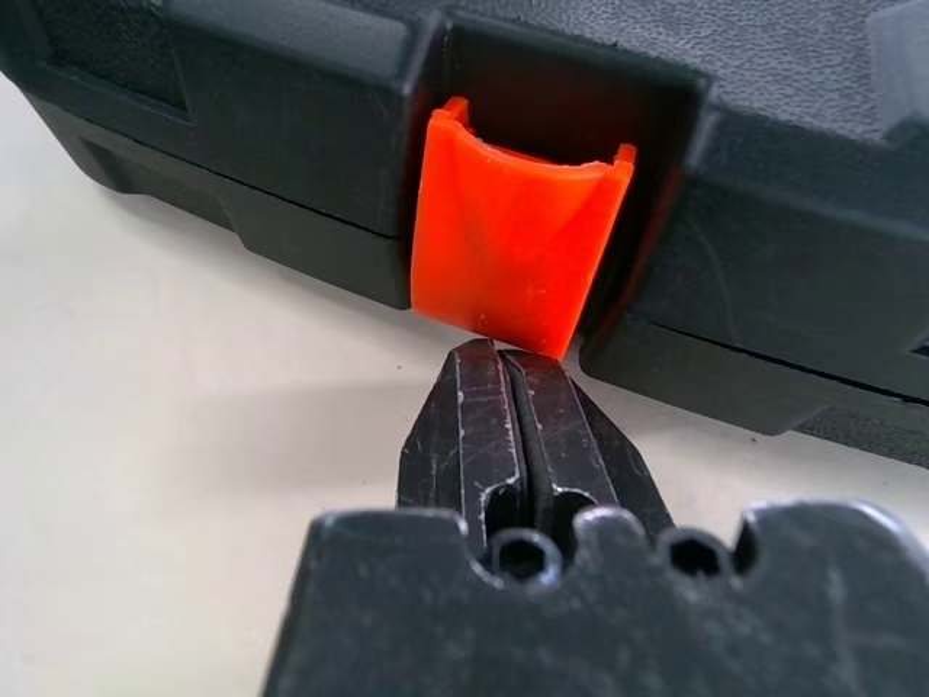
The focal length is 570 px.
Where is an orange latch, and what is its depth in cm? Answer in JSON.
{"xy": [514, 225], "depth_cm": 7.2}
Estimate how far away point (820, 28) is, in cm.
6.6
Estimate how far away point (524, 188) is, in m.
0.067
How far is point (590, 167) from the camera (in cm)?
6.5
